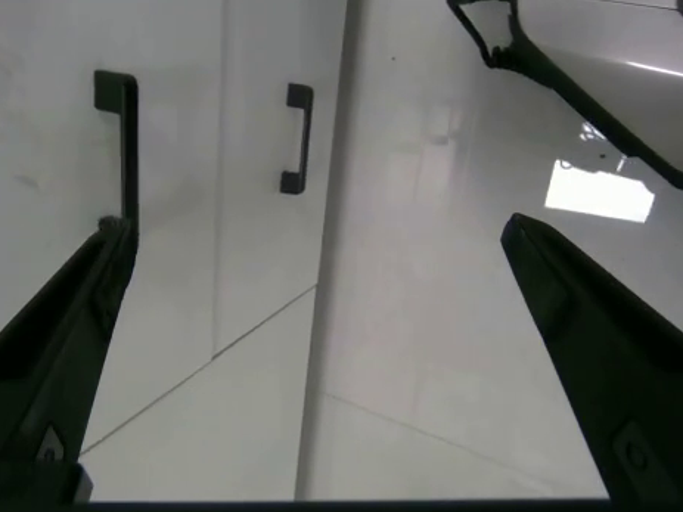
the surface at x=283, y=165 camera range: 16.4 in.
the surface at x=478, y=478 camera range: 27.0 in.
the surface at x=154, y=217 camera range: 11.8 in.
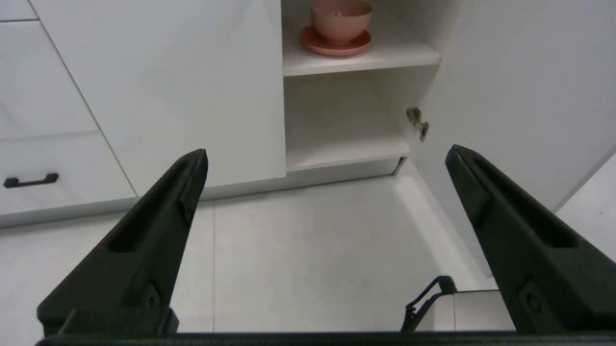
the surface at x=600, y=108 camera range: 18.2 in.
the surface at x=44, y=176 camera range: 27.5 in.
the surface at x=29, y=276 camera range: 29.5 in.
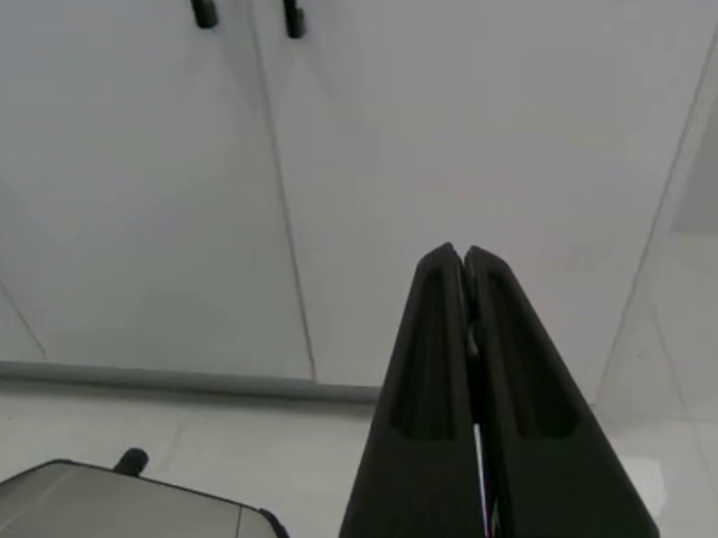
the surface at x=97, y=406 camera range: 36.3 in.
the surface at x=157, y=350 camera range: 31.9 in.
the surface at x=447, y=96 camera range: 19.9 in.
